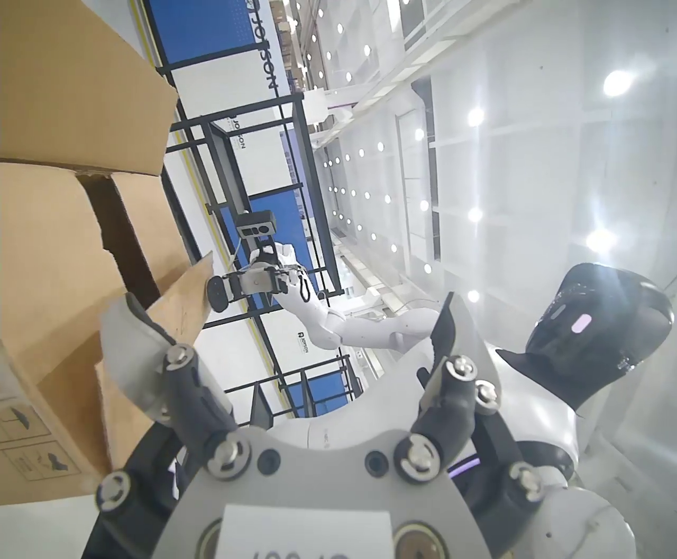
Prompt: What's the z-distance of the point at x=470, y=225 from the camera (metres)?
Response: Around 4.73 metres.

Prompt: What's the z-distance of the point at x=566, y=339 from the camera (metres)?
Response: Around 0.44 metres.

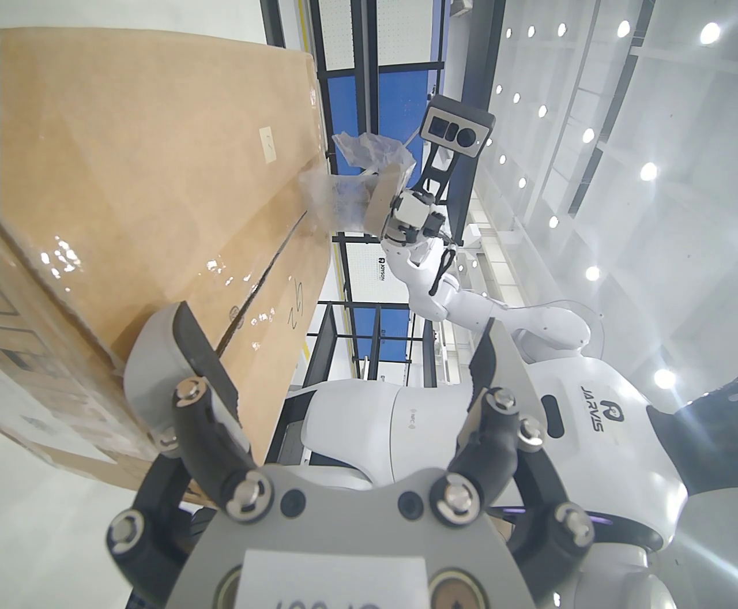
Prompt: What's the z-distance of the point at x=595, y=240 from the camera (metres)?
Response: Around 4.08 metres.

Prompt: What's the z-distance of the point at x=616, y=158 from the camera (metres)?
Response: Around 3.65 metres.

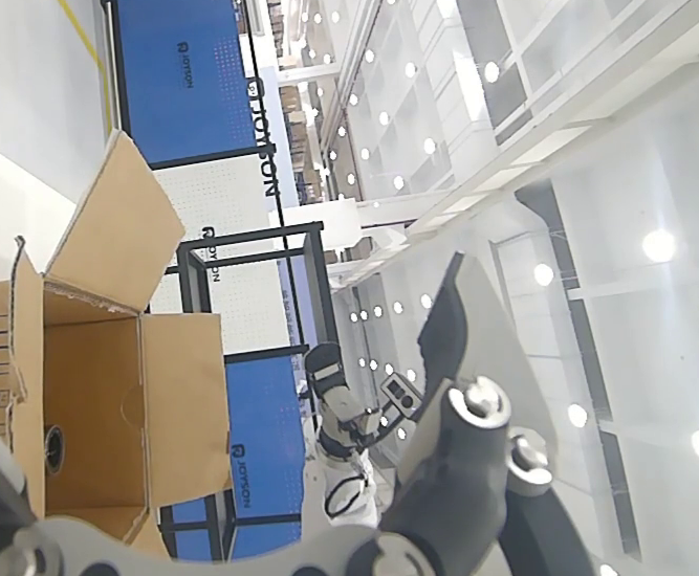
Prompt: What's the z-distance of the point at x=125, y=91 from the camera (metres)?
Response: Around 3.25 metres.

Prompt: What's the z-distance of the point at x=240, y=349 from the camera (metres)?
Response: Around 3.34 metres.

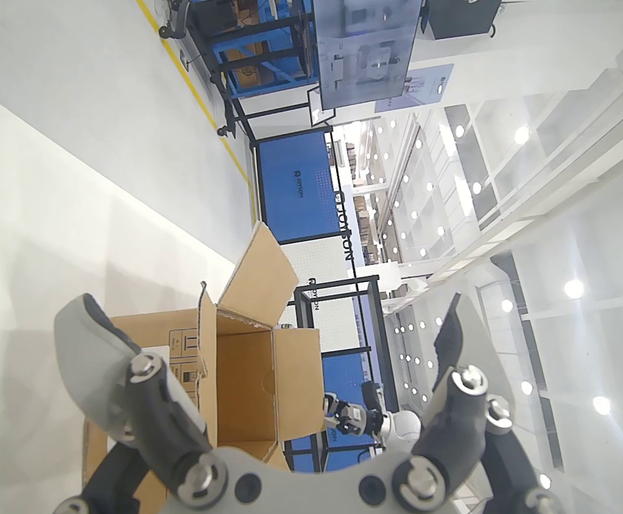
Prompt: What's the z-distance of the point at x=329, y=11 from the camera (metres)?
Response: Around 2.26 metres.

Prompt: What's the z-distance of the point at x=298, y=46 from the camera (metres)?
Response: Around 2.52 metres.

